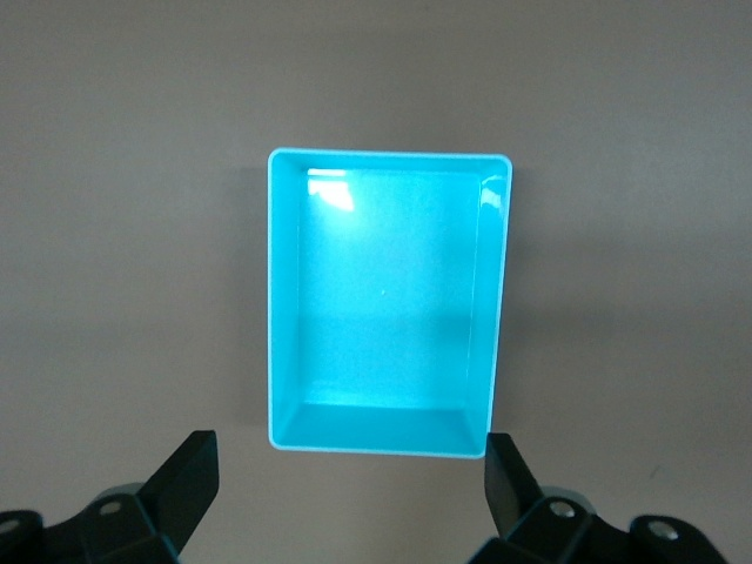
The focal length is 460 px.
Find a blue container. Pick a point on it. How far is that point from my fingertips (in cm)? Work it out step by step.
Where the fingertips would meet: pixel (351, 459), depth ≈ 16.4 cm
Blue container: pixel (388, 241), depth ≈ 55.9 cm
Ahead = object depth - fingertip depth = 55.9 - 16.4 = 39.5 cm
Right of the fingertips ≈ 2.1 cm
Down from the fingertips ≈ -11.8 cm
Total distance = sqrt(ahead^2 + right^2 + down^2) = sqrt(39.5^2 + 2.1^2 + (-11.8)^2) = 41.3 cm
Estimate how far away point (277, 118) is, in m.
0.539
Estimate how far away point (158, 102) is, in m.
0.539
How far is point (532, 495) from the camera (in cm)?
11.5
